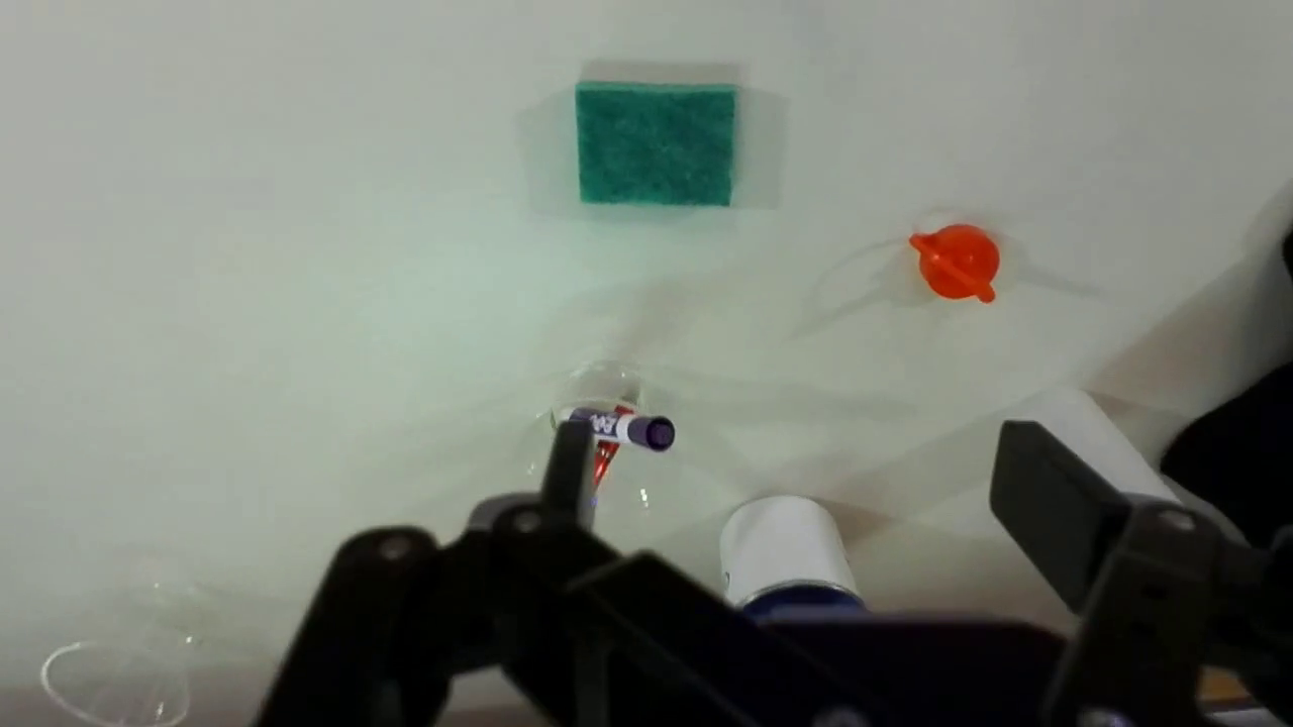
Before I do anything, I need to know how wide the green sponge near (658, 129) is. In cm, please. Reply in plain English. The span of the green sponge near (658, 129) from edge to edge is 8.5 centimetres.
